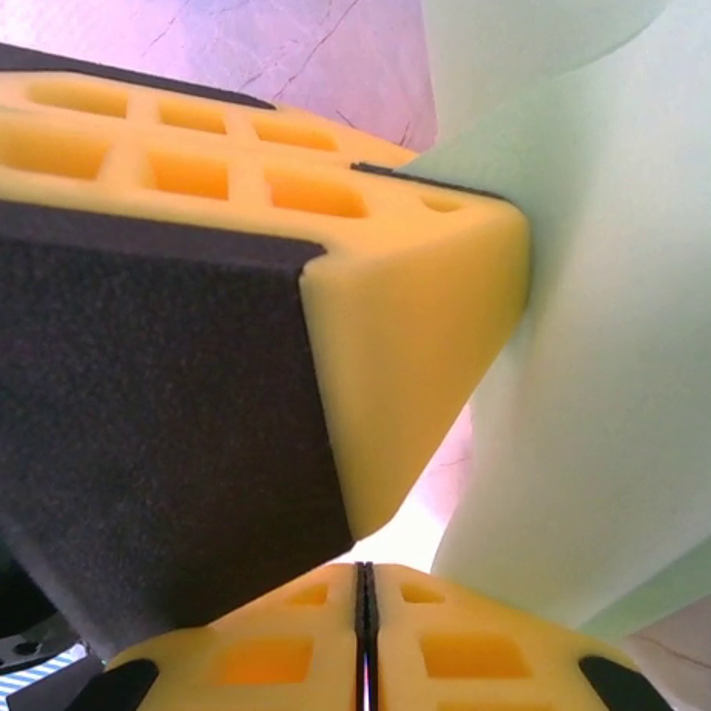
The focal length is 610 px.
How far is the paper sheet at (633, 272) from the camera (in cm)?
7.1
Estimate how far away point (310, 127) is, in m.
0.077
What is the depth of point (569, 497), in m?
0.078
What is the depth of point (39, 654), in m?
0.074
